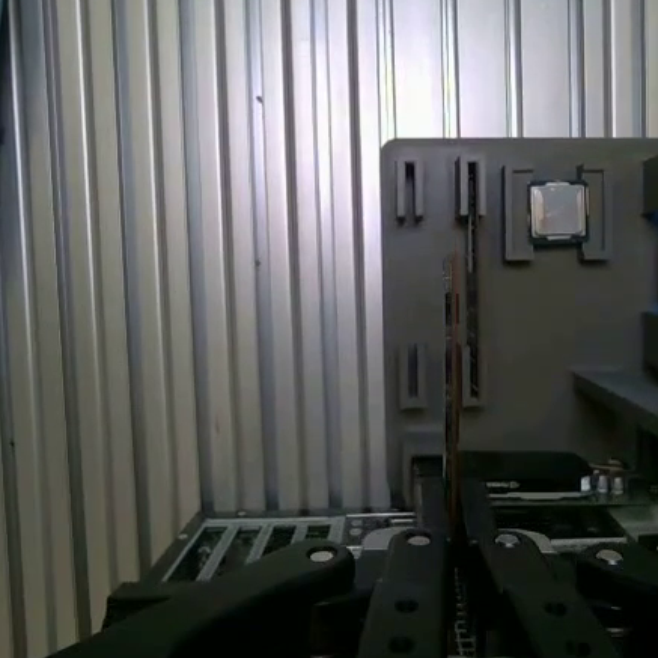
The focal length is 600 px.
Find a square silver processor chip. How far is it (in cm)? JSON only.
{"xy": [559, 204], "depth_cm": 34.7}
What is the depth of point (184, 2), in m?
0.352
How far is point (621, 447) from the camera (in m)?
0.367
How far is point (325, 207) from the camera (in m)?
0.360
